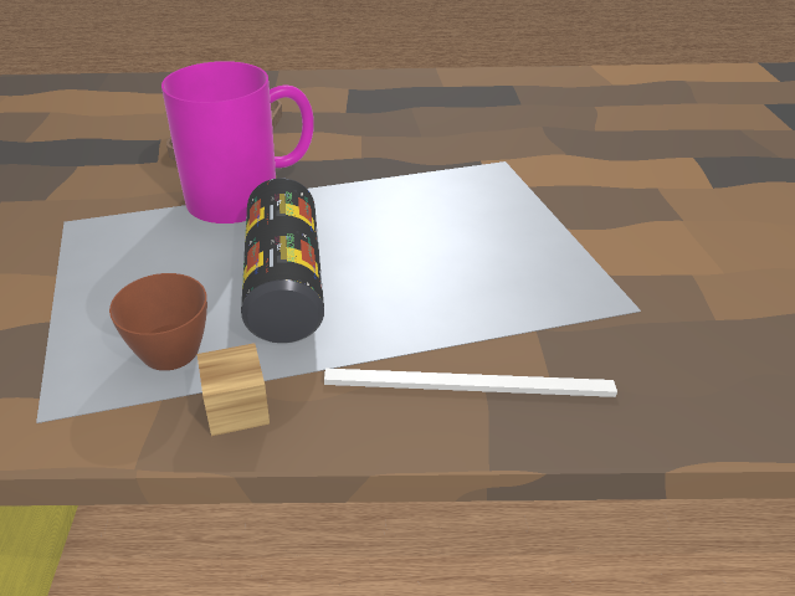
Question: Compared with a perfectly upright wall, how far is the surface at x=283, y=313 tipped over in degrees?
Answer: roughly 0 degrees

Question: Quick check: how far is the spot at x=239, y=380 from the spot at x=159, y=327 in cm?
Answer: roughly 10 cm

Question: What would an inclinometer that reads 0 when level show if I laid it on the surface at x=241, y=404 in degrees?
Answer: roughly 90 degrees

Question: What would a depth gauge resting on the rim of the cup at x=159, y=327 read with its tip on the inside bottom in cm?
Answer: roughly 4 cm

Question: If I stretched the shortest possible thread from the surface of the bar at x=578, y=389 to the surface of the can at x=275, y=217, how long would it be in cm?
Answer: roughly 3 cm

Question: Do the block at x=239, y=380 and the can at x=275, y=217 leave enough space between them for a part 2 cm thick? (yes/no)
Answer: yes

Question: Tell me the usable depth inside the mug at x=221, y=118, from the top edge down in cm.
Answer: roughly 10 cm

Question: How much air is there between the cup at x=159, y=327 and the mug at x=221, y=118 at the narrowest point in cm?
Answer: roughly 12 cm

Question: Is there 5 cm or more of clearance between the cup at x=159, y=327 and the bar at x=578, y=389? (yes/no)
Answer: yes

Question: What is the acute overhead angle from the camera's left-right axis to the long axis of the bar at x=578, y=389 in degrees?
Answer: roughly 0 degrees

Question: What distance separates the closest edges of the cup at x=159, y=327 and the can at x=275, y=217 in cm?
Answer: roughly 2 cm

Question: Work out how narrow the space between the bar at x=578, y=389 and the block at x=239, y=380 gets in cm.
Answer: roughly 4 cm

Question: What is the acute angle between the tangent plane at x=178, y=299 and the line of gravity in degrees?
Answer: roughly 15 degrees

